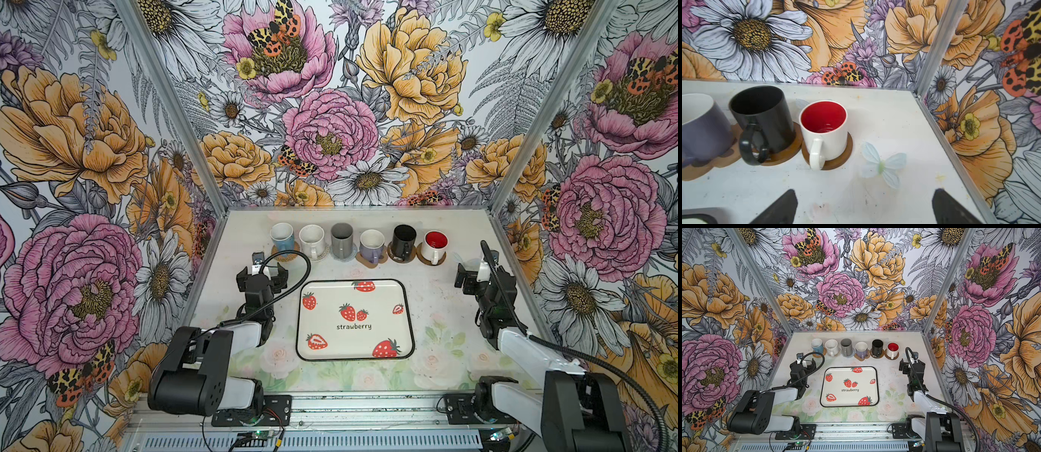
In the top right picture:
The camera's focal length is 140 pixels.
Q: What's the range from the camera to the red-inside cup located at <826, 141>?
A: 232mm
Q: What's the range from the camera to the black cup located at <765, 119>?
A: 228mm
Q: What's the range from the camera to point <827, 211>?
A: 225mm
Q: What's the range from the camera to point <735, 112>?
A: 219mm
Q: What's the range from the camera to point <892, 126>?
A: 382mm
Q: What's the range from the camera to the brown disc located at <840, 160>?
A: 281mm
